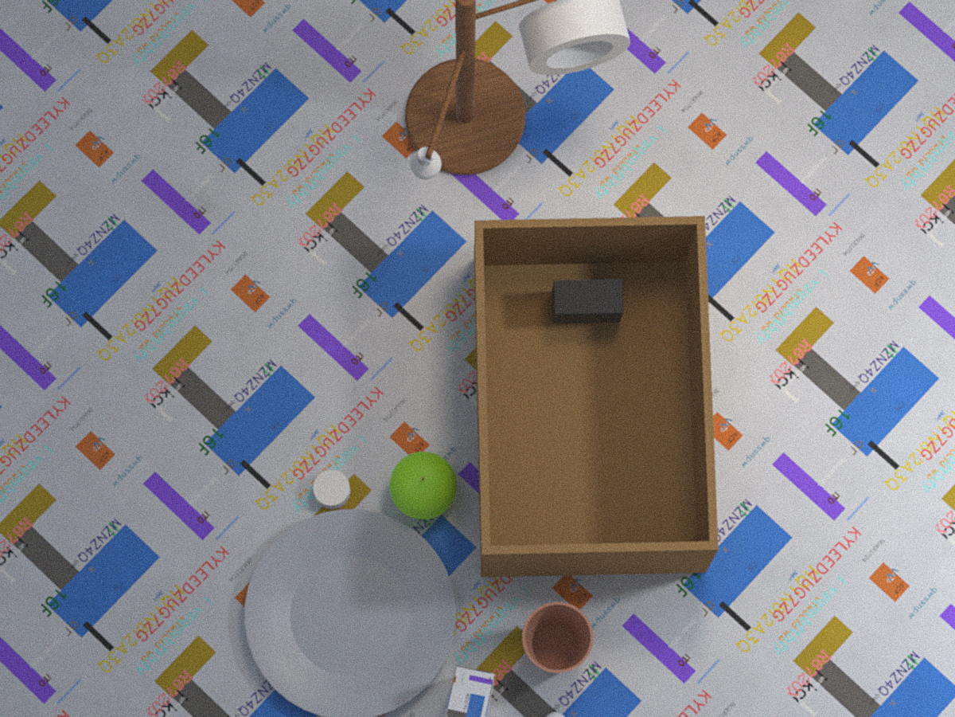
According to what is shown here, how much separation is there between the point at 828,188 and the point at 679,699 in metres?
0.636

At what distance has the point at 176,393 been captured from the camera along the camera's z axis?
11.058ft

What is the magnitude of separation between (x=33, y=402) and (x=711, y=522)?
0.813m

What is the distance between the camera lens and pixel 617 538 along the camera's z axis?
3.332 m

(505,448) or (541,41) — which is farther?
(505,448)

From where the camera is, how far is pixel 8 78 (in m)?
3.455

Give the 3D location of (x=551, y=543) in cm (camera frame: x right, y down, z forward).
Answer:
(8.5, 21.4, 333.0)

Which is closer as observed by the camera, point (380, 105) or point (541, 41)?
point (541, 41)

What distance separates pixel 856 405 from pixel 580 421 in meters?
0.325

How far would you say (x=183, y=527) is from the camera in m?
3.335

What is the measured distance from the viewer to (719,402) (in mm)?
3372

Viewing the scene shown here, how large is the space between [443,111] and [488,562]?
0.508 metres

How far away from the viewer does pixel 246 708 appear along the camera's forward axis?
129.50 inches

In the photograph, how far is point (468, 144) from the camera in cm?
342.5

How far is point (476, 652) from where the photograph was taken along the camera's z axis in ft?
10.843

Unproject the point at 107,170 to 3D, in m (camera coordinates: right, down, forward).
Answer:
(-0.442, -0.223, 3.430)

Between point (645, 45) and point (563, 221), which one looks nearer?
point (563, 221)
